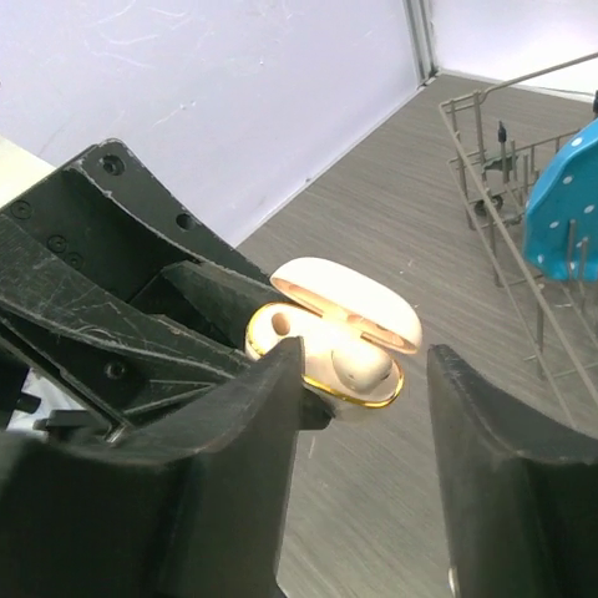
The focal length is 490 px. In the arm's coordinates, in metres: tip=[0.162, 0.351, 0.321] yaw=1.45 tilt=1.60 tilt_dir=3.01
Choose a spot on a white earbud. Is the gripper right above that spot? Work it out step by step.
White earbud: pixel (363, 366)
Where the gripper would land: (480, 576)
Gap right in the image ~ 0.000 m
Gap up in the image ~ -0.003 m
Image right, in the arm's axes = (cos(yaw), sin(yaw)) = (cos(1.45), sin(1.45)) = (0.121, 0.993)
Image up, in the arm's axes = (-sin(yaw), cos(yaw)) = (-0.993, 0.121)
Move = gap right * image right + gap up * image up = 0.000 * (0.121, 0.993) + (-0.003) * (-0.993, 0.121) = (0.003, 0.000) m
New position = tip + move = (0.162, 0.351) + (0.003, 0.000) = (0.165, 0.351) m
Length of the move = sqrt(0.003**2 + 0.000**2) = 0.003 m
Lined up (within 0.02 m)? 0.003 < 0.02, so yes
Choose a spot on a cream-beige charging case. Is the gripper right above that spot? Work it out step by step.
Cream-beige charging case: pixel (351, 320)
Where the gripper would land: (480, 576)
Gap right in the image ~ -0.002 m
Gap up in the image ~ 0.011 m
Image right, in the arm's axes = (cos(yaw), sin(yaw)) = (cos(1.45), sin(1.45)) = (0.121, 0.993)
Image up, in the arm's axes = (-sin(yaw), cos(yaw)) = (-0.993, 0.121)
Move = gap right * image right + gap up * image up = -0.002 * (0.121, 0.993) + 0.011 * (-0.993, 0.121) = (-0.011, -0.001) m
New position = tip + move = (0.162, 0.351) + (-0.011, -0.001) = (0.151, 0.350) m
Length of the move = sqrt((-0.011)**2 + (-0.001)**2) = 0.011 m
Lined up (within 0.02 m)? 0.011 < 0.02, so yes
